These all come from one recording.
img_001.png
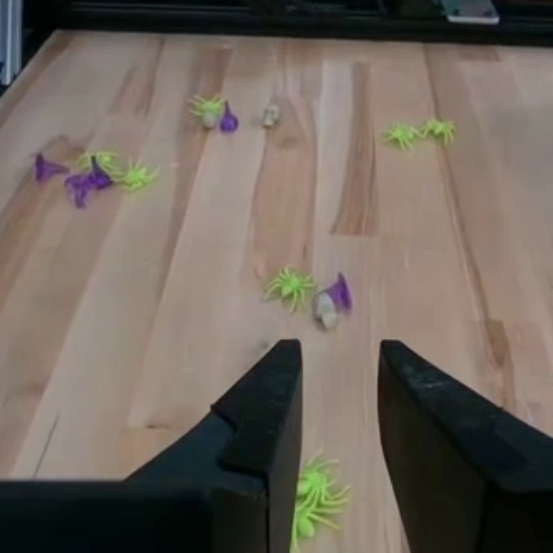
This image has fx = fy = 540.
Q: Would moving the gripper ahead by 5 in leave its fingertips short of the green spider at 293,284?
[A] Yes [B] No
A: [A] Yes
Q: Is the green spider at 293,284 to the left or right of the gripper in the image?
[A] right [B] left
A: [B] left
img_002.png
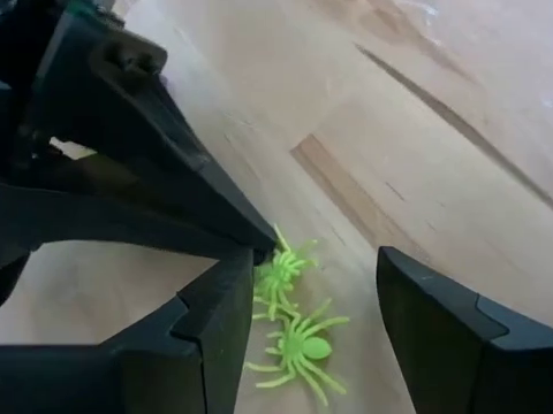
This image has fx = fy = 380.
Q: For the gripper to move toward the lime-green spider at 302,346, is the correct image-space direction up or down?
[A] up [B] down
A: [B] down
